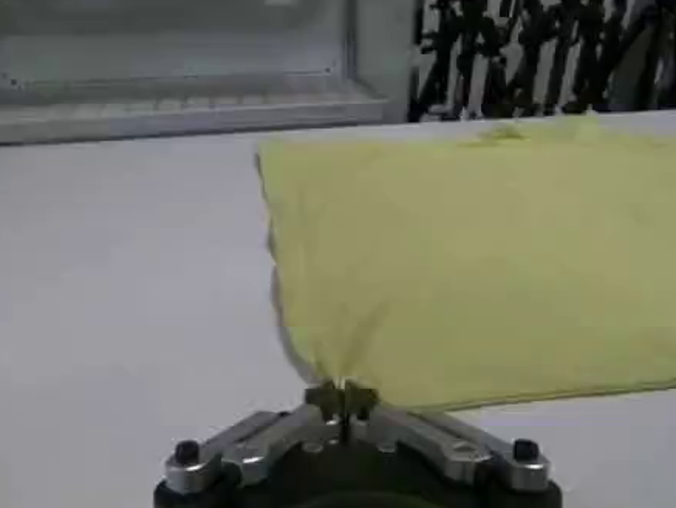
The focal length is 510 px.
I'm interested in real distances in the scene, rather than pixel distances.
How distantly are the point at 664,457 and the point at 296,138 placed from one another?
0.489 meters

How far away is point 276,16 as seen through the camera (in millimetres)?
1305

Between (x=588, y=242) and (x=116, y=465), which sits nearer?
(x=116, y=465)

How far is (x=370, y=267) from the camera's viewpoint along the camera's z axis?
1.105ft

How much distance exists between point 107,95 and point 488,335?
3.700 feet

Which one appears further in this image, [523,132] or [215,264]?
[523,132]

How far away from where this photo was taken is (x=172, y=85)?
1.224 metres

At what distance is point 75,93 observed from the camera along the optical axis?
1.156 meters

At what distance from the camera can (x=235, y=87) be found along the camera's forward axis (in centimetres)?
121.6

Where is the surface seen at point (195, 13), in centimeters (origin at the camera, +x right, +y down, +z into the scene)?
(-35.3, -59.3, 125.6)

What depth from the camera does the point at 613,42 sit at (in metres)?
1.448

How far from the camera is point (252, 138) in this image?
1.978 feet

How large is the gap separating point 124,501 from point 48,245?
241 mm

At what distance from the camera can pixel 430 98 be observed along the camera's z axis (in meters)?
1.351

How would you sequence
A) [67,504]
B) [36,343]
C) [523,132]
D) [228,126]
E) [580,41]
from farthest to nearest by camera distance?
[580,41] > [228,126] > [523,132] > [36,343] > [67,504]

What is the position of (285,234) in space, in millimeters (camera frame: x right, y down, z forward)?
(-39, -14, 376)

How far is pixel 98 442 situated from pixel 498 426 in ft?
0.562

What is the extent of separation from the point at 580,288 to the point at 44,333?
0.312m

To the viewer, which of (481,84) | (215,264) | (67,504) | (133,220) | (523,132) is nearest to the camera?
(67,504)

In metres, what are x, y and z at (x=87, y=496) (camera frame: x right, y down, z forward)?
(-0.094, 0.091, 0.182)

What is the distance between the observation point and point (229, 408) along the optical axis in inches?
8.90

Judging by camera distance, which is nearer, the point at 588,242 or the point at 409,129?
the point at 588,242

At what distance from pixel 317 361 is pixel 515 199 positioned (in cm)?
26.6
